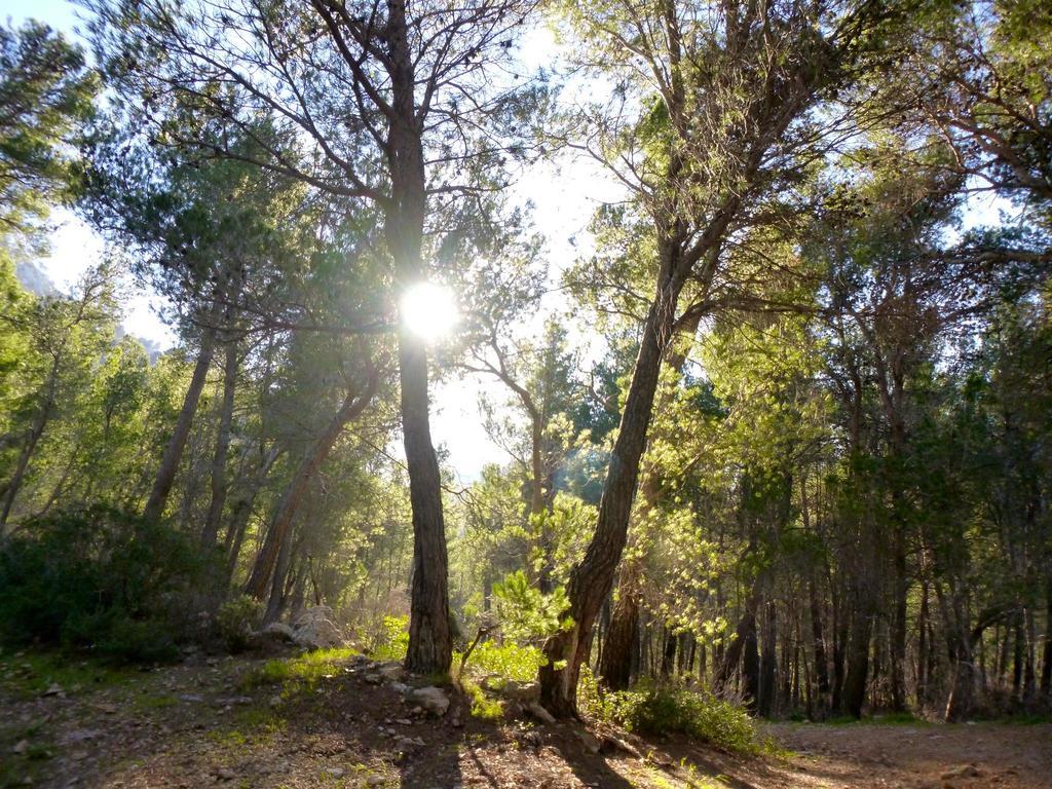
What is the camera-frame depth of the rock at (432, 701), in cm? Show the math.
Edges: (410, 692), (449, 706)
Physical span across the view ≈ 33.7 cm
Span in pixels = sqrt((449 - 410)^2 + (706 - 692)^2) = 41 px
Focal length ≈ 660 px
Depth = focal length * physical span / span in pixels = 660 * 33.7 / 41 = 542.5 cm
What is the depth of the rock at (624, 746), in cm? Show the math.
Edges: (601, 745), (642, 753)
Physical span across the view ≈ 36.1 cm
Span in pixels = sqrt((642 - 601)^2 + (753 - 745)^2) = 42 px
Depth = focal length * physical span / span in pixels = 660 * 36.1 / 42 = 567.3 cm
